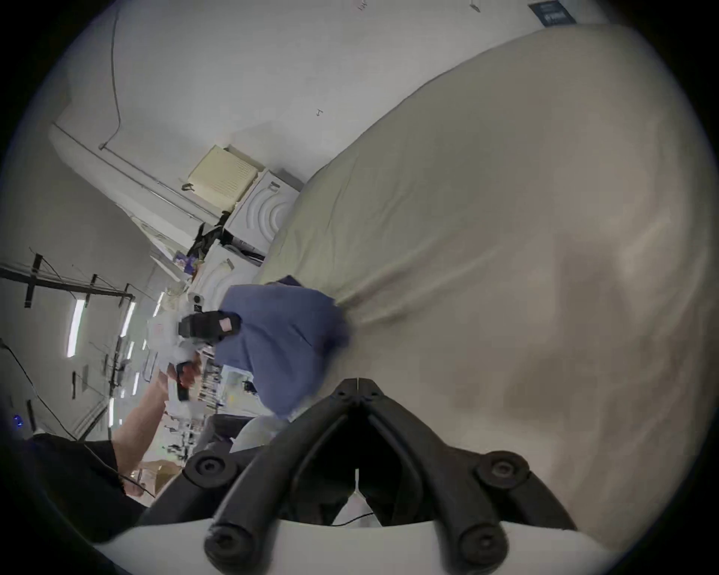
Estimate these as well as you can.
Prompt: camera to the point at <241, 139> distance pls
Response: ~119.9 centimeters

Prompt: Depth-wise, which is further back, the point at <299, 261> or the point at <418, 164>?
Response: the point at <299, 261>

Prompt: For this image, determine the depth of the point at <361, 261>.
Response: ~27.1 centimeters

